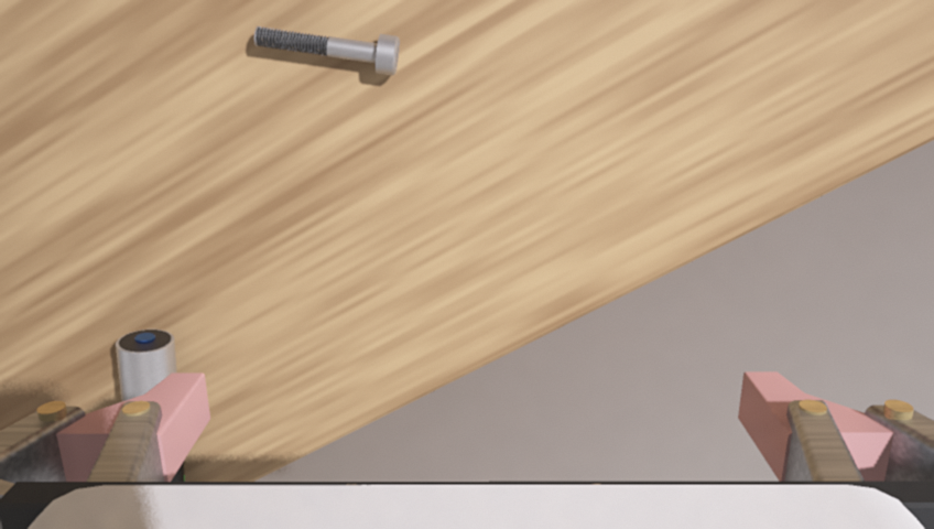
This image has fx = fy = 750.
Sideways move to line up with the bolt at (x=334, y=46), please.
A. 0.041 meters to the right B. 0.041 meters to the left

B. 0.041 meters to the left

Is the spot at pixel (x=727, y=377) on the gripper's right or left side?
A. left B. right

B. right

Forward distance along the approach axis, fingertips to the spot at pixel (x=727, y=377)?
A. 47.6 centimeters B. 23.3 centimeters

B. 23.3 centimeters

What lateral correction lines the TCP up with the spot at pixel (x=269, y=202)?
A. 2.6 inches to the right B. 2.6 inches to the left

B. 2.6 inches to the left

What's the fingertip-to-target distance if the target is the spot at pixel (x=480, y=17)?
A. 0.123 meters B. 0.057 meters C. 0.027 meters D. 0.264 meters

A. 0.123 meters

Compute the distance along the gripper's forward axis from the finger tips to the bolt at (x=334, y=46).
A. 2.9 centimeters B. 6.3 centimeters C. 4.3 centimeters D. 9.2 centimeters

D. 9.2 centimeters

